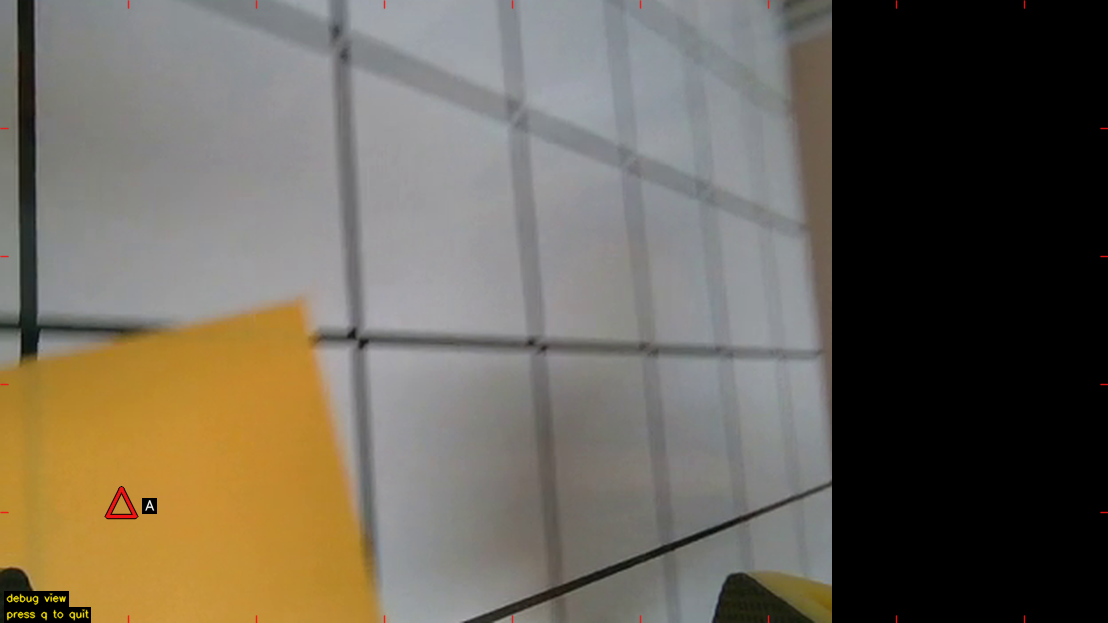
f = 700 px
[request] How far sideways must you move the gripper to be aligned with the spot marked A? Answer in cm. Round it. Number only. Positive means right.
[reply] -6
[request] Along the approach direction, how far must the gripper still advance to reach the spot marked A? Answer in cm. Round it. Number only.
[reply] 6
